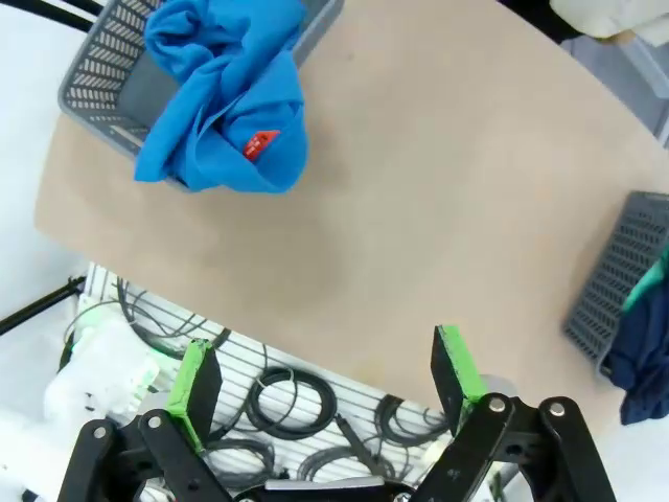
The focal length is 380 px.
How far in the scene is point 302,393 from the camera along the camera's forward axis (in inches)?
28.82

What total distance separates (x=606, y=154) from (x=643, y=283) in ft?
0.729

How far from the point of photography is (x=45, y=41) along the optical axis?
53.8 centimetres

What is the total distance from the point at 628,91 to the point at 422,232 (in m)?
1.644

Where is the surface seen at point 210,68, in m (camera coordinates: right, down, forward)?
(-0.121, -0.186, 0.327)

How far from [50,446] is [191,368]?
1.495 feet

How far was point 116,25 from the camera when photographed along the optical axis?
1.102 ft

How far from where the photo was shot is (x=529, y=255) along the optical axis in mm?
516

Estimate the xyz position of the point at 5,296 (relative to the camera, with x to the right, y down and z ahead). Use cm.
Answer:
(-99.2, 11.4, 83.3)

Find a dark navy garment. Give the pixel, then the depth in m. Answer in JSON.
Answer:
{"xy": [640, 366], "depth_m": 0.394}

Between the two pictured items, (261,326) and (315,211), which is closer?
(315,211)

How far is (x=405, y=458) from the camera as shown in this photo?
0.806 meters

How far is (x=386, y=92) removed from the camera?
17.76 inches

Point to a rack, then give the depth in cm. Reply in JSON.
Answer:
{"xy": [294, 397], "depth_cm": 72.9}

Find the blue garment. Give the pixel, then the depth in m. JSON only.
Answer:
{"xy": [225, 94], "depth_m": 0.340}

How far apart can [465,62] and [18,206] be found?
991mm

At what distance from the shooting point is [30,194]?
725 millimetres

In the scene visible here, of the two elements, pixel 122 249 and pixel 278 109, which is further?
pixel 122 249

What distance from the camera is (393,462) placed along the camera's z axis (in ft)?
2.649

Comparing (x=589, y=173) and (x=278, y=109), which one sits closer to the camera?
(x=278, y=109)
